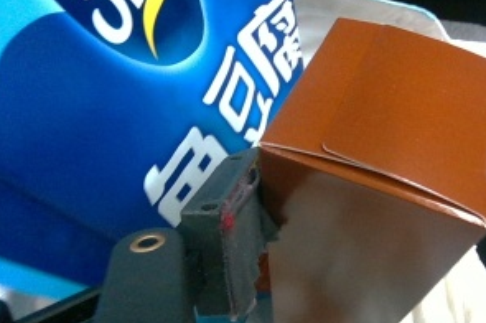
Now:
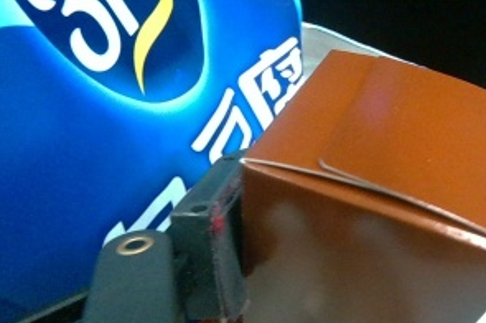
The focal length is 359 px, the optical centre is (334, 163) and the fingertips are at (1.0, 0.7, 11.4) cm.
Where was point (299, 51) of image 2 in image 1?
[290, 3]
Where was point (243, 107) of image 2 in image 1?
[244, 62]
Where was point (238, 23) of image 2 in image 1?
out of view
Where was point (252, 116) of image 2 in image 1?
[254, 69]
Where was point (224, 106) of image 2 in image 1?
[227, 62]
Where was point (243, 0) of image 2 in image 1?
out of view
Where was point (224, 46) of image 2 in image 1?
[221, 8]
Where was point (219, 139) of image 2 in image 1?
[226, 92]
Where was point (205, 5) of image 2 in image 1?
out of view
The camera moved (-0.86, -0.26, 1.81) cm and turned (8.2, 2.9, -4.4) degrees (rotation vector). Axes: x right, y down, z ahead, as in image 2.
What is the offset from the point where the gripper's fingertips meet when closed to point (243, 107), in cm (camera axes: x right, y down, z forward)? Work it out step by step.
Same point in image 1: (244, 62)
Lens distortion: small, but the shift is too small to rely on once the turn is undone
Depth ≈ 13.7 cm
Right of the camera = (x − centre x) × depth / focal length = (243 − 334) × 13.7 / 359 = -3.5 cm
Down from the camera = (y − centre y) × depth / focal length = (107 − 163) × 13.7 / 359 = -2.1 cm
From the fingertips = (right, down, depth) − fingertips = (-3.5, -2.1, 13.7) − (1.0, 0.7, 11.4) = (-4.5, -2.8, 2.3) cm
Between the fingers? no
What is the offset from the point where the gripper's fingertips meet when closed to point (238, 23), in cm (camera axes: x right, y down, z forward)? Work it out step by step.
Same point in image 1: out of view, so can't triangulate
Depth ≈ 13.3 cm
Right of the camera = (x − centre x) × depth / focal length = (238 − 334) × 13.3 / 359 = -3.6 cm
Down from the camera = (y − centre y) × depth / focal length = (23 − 163) × 13.3 / 359 = -5.2 cm
From the fingertips = (right, down, depth) − fingertips = (-3.6, -5.2, 13.3) − (1.0, 0.7, 11.4) = (-4.6, -5.9, 1.9) cm
Between the fingers? no
